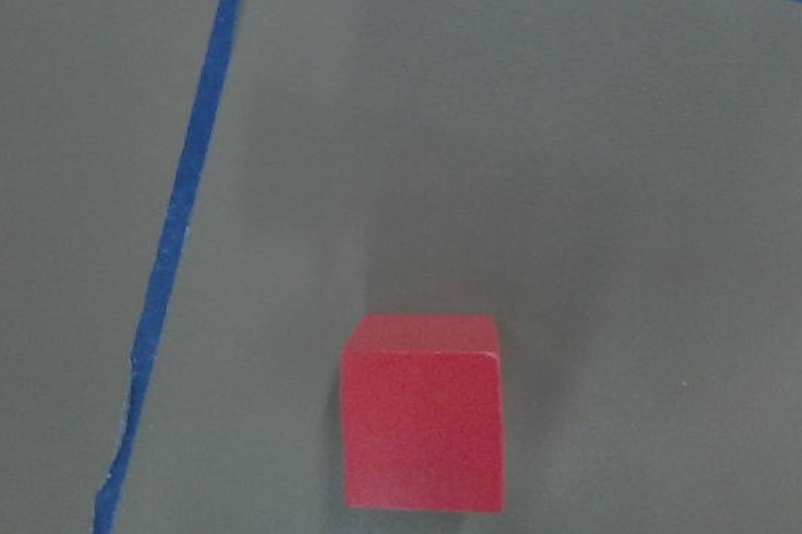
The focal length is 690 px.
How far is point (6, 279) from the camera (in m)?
0.280
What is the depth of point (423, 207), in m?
0.264
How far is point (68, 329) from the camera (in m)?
0.279
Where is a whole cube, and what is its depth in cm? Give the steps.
Pixel: (421, 416)
Opposite edges: (342, 413), (501, 413)
Size in pixels = 501 - 342 = 159 px
Real size ≈ 5.0 cm
Depth = focal length * real size / size in pixels = 690 * 5.0 / 159 = 21.7 cm
